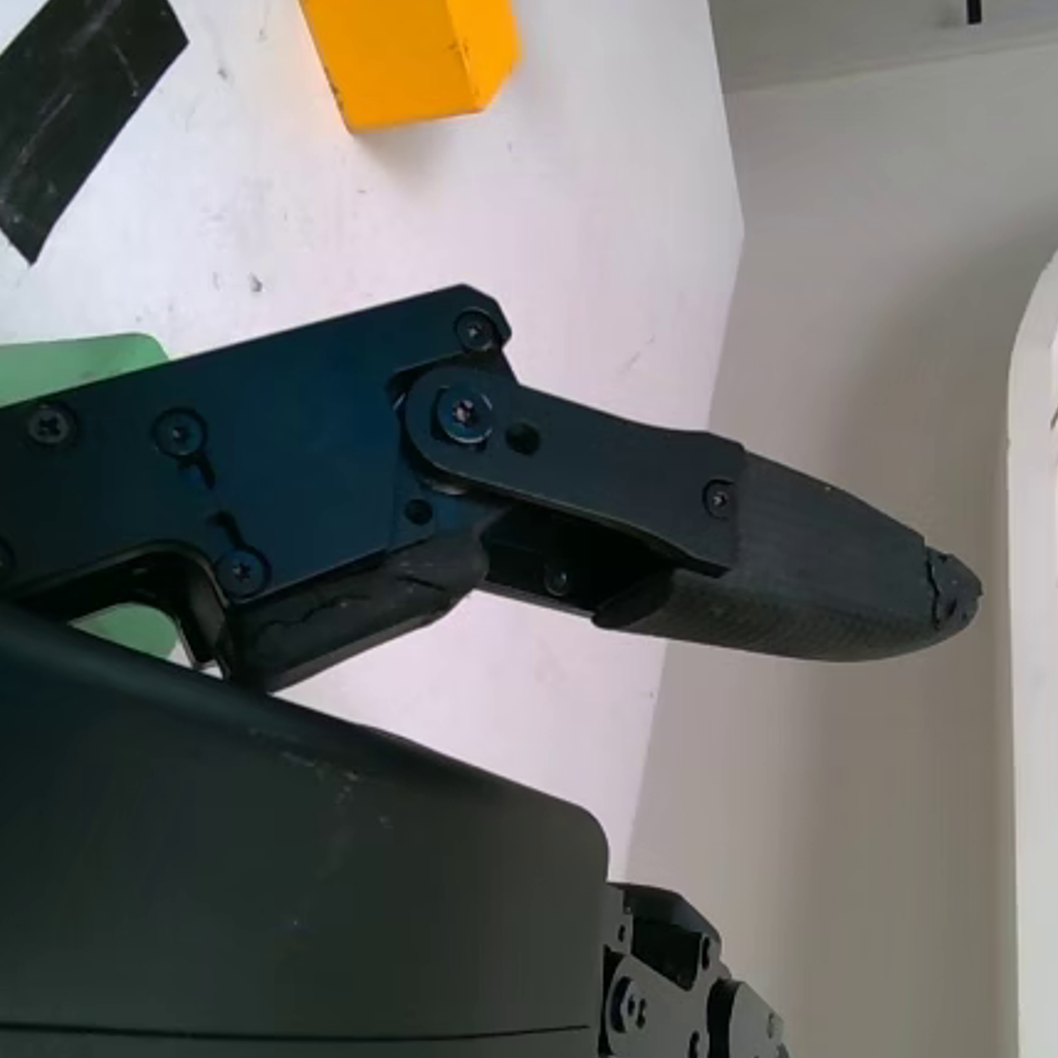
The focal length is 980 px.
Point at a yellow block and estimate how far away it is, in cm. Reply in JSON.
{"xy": [409, 45], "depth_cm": 30.3}
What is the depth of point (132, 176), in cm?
24.0
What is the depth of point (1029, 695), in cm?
79.9
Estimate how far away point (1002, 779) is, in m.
0.800
